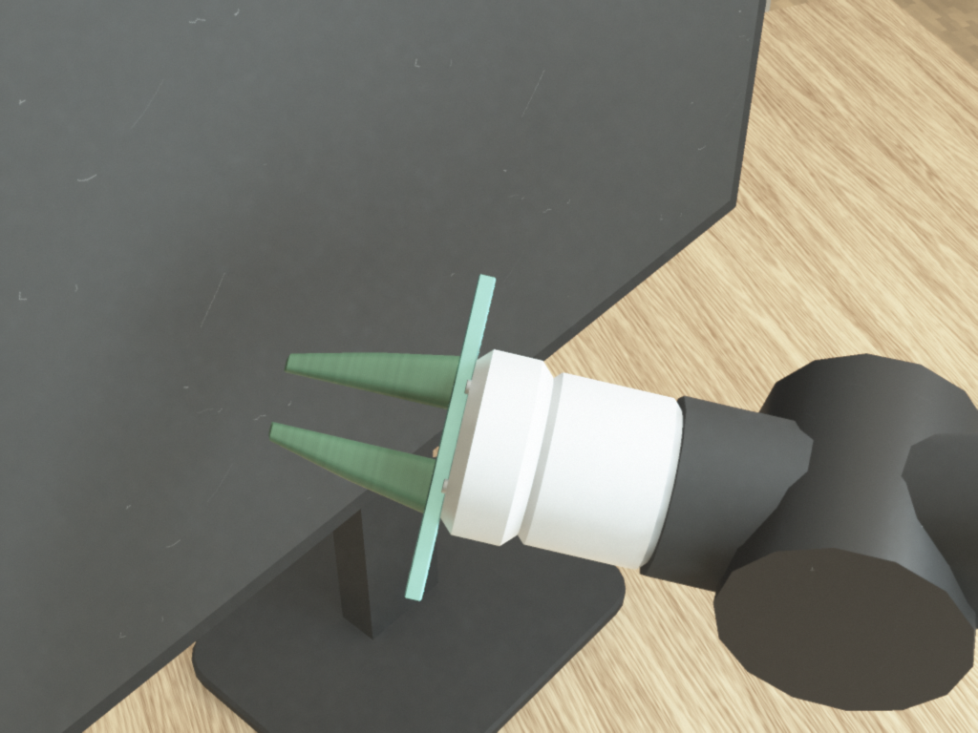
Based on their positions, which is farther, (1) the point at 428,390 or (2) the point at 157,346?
(2) the point at 157,346

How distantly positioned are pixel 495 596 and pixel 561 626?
0.04 m

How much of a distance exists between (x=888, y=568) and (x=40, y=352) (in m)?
0.30

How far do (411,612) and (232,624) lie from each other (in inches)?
4.09

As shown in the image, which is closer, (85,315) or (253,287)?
(85,315)

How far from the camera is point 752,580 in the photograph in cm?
47.2

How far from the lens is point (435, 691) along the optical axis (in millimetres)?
814

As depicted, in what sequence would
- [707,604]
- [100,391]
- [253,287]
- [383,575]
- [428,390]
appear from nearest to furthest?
[428,390]
[100,391]
[253,287]
[383,575]
[707,604]

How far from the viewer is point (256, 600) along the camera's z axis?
0.86 meters

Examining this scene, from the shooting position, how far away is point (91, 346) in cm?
53.4

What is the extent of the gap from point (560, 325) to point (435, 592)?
180 millimetres

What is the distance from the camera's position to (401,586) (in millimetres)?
834

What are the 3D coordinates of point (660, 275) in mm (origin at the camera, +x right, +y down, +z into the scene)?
(128, -68, 1087)

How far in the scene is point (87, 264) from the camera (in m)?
0.51

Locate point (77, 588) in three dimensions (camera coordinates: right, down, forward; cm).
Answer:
(-16.8, 9.1, 59.4)

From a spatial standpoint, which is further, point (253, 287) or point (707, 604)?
point (707, 604)

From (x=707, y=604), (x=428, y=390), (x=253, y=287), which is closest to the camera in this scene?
(x=428, y=390)

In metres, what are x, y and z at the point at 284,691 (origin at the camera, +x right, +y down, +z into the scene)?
(-0.114, 0.182, 0.814)

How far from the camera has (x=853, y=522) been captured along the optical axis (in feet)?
1.50

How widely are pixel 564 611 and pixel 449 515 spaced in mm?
379

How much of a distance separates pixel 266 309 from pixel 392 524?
221 mm

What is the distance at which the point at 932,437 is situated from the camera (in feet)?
1.60

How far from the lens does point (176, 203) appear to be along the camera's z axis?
533 millimetres
